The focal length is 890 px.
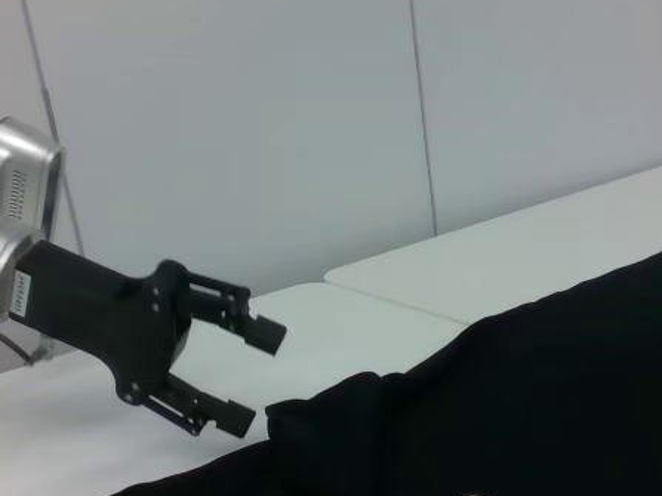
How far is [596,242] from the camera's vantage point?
2.930 ft

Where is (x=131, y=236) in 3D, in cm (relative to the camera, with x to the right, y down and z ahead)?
(-19.5, -1.2, 86.9)

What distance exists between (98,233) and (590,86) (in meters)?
0.615

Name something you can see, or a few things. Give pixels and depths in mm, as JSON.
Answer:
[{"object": "cloth", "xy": [533, 428], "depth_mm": 514}, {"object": "pale panelled wall", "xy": [268, 88], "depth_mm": 910}]

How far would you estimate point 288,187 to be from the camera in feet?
3.080

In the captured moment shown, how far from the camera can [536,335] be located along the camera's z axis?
65.4 cm

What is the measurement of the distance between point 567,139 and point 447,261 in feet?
0.969

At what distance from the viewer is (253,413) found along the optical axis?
0.545 metres

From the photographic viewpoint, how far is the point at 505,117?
105.2 centimetres

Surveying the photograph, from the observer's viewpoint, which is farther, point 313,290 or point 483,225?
point 483,225

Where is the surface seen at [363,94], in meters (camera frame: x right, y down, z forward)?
(0.035, -0.164, 0.960)

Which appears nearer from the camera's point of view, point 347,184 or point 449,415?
point 449,415

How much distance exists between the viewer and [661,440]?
48.5 cm

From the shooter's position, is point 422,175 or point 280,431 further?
point 422,175

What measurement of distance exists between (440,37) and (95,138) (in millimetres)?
393

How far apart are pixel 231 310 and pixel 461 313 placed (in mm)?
286

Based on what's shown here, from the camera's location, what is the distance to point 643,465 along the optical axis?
18.18 inches

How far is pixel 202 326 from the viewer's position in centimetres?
81.4
